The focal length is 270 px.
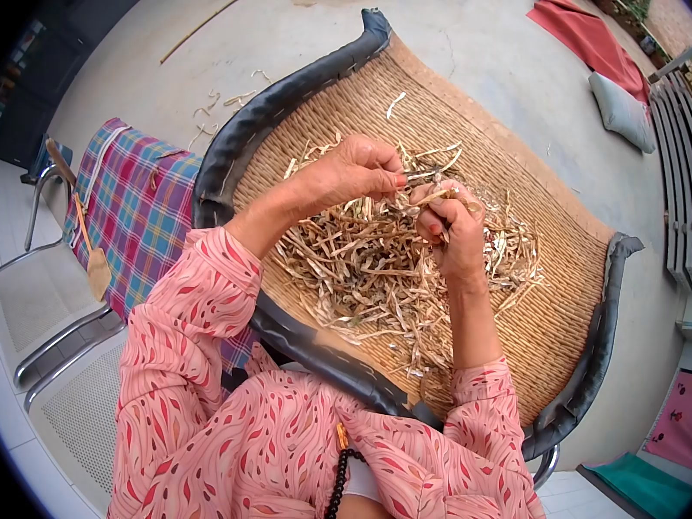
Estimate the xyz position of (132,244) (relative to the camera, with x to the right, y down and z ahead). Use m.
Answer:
(-0.576, -0.038, 0.544)

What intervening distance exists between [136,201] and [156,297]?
53.6 centimetres

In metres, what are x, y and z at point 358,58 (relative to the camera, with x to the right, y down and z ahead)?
(0.014, -0.335, 0.351)

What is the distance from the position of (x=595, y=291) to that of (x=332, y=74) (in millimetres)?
601

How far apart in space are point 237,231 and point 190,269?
0.182 ft

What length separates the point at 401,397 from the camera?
300 mm

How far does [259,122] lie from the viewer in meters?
0.296

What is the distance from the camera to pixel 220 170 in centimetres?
27.9

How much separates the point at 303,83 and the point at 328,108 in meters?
0.074

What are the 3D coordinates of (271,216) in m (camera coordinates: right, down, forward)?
(-0.065, -0.037, 0.224)

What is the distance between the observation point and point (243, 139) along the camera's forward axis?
291 mm

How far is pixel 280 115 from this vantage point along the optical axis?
32.7 centimetres

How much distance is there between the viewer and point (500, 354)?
0.903ft

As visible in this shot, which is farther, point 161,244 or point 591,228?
point 161,244

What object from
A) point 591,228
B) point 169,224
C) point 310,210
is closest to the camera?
point 310,210

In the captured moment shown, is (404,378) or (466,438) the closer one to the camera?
(466,438)

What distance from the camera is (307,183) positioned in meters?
0.217

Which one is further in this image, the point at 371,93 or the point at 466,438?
the point at 371,93

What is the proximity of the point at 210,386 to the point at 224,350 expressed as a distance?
355mm

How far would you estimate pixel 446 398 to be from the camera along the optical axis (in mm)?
374

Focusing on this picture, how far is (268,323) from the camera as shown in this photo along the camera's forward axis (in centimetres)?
27.6

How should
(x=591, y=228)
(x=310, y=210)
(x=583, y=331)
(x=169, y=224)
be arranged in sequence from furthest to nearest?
(x=169, y=224) > (x=591, y=228) > (x=583, y=331) > (x=310, y=210)

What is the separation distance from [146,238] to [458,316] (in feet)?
2.227
